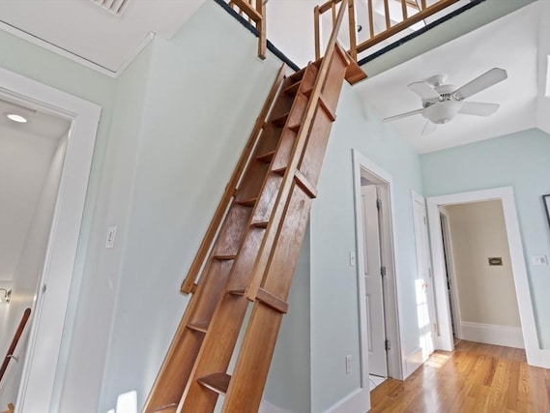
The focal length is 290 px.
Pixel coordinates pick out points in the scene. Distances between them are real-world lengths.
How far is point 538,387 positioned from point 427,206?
92.5 inches

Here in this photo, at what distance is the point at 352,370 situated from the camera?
88.3 inches

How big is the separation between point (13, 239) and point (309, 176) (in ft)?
11.3

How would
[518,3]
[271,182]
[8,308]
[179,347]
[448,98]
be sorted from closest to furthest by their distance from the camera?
1. [179,347]
2. [271,182]
3. [518,3]
4. [448,98]
5. [8,308]

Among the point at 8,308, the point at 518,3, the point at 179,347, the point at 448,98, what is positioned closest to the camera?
the point at 179,347

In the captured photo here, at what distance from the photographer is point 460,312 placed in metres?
4.75

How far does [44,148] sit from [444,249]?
215 inches

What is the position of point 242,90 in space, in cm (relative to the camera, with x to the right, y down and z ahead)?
(-24, -84, 206)

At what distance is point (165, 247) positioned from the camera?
60.1 inches

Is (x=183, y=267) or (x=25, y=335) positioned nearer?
(x=183, y=267)

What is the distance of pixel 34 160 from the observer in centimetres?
269

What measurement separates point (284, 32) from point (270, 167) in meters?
3.39

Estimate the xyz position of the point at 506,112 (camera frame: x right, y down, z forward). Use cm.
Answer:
(265, -108, 326)

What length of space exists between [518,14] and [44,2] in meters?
2.96

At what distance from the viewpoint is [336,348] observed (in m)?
2.13

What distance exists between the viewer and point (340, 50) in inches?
83.4

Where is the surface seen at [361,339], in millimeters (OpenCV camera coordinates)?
(709, 1090, 2349)

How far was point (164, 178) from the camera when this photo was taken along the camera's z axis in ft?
5.14

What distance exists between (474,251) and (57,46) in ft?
19.2

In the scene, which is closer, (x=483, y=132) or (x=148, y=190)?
(x=148, y=190)

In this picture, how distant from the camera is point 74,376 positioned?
4.77ft

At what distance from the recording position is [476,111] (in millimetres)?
2608

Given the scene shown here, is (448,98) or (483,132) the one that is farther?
(483,132)
